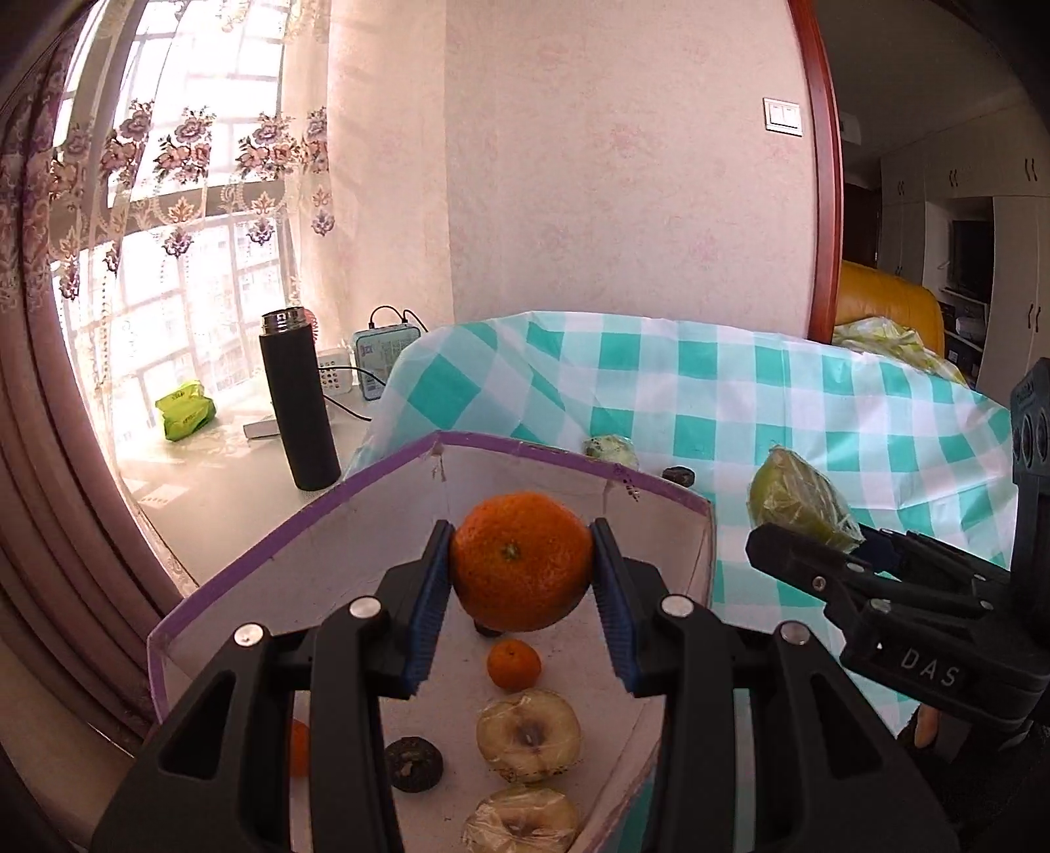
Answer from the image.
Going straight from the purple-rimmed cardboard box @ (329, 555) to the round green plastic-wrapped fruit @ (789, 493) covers 29.8 cm.
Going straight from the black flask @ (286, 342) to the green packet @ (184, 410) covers 46.6 cm.
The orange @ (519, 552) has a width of 3.6 cm.
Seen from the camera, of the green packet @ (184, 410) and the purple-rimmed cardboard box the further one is the green packet.
